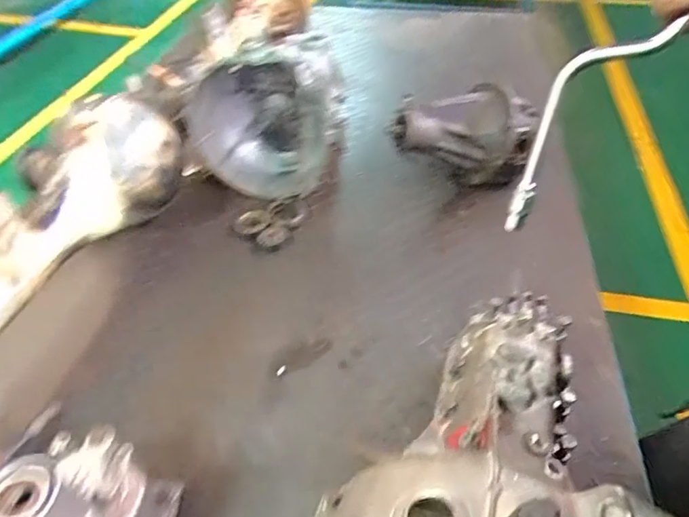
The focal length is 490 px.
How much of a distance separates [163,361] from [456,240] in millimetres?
522

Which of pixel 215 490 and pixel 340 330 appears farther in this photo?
pixel 340 330

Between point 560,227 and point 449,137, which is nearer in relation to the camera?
point 449,137

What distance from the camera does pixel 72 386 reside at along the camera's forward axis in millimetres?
665

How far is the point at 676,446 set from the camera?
0.634 metres

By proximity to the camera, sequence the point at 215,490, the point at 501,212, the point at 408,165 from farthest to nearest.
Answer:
the point at 408,165 → the point at 501,212 → the point at 215,490

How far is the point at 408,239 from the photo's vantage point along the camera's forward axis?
2.927 feet

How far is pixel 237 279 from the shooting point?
829mm

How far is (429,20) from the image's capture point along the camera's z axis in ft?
6.121

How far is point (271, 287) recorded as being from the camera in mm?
810

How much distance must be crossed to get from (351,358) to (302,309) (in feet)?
0.377

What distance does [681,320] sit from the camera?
154.9cm

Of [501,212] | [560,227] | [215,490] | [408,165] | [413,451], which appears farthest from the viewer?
[560,227]

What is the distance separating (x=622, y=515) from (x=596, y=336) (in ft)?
1.462

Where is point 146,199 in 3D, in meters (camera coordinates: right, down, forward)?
(-0.329, -0.099, 0.816)

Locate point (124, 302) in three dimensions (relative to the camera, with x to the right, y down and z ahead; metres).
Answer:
(-0.351, 0.071, 0.782)

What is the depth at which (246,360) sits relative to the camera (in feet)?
2.363

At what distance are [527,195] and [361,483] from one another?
0.985 ft

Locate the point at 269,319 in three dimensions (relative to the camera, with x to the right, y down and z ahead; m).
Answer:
(-0.118, 0.095, 0.770)

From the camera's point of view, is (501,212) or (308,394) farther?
(501,212)

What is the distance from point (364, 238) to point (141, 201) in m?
0.384

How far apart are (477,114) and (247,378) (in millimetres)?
616

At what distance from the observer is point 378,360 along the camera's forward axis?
70.8 centimetres
